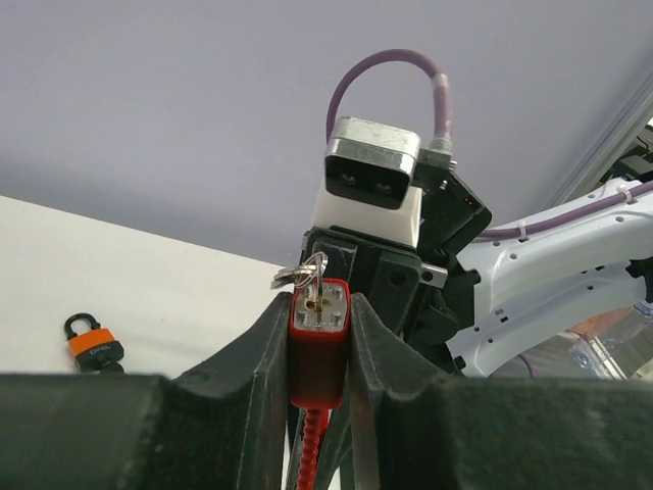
Report the depth value at the spot at [313, 438].
13.3 centimeters

Less than 19 centimeters between the lens and the spot at [626, 242]?
no

Could you estimate how much farther the spot at [462, 201] is from the camera than the spot at [278, 379]?
17.8 centimeters

Say which is more distant from the camera: the spot at [278, 408] or the spot at [18, 346].
the spot at [18, 346]

What distance separates the spot at [18, 346] from the spot at [462, 201]?
47.9 centimeters

Let me know whether the spot at [407, 368] is farther from the camera than 20 centimeters.
no

